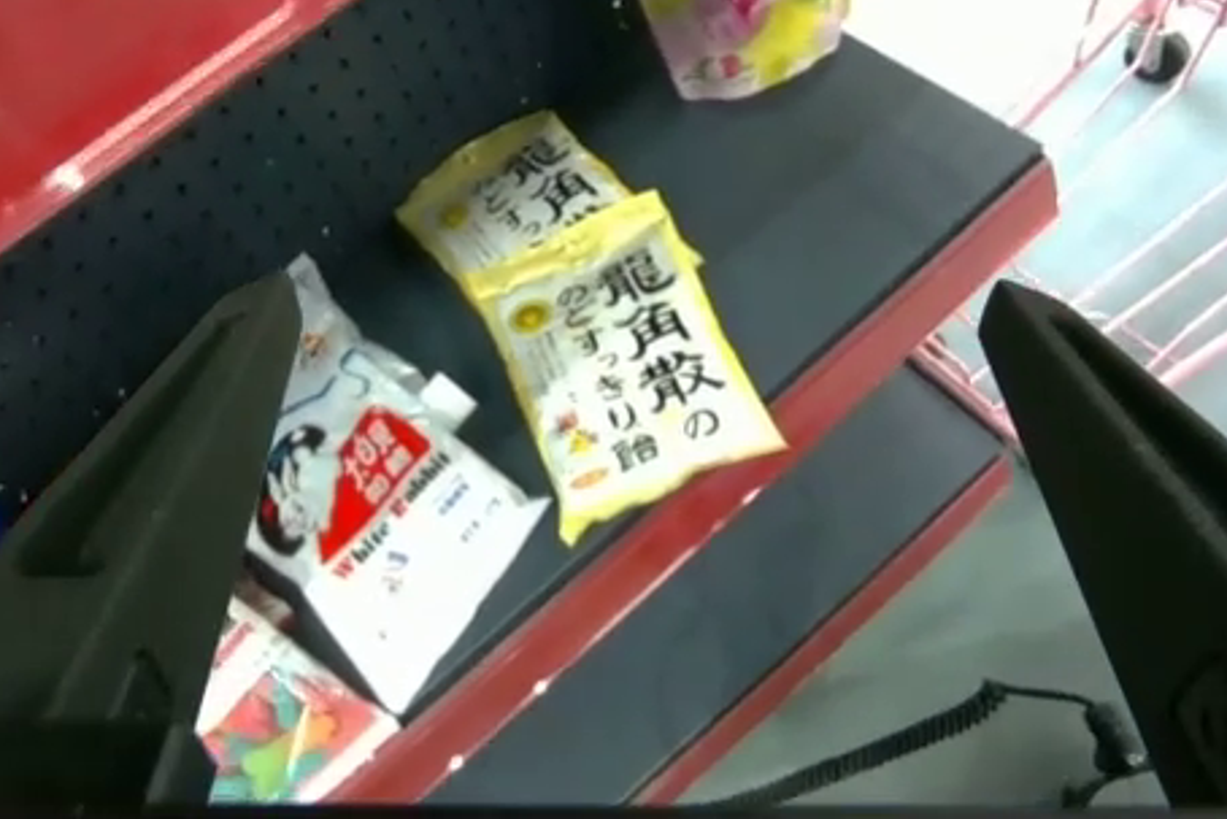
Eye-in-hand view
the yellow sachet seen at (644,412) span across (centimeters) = 12
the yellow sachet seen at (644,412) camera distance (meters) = 0.50
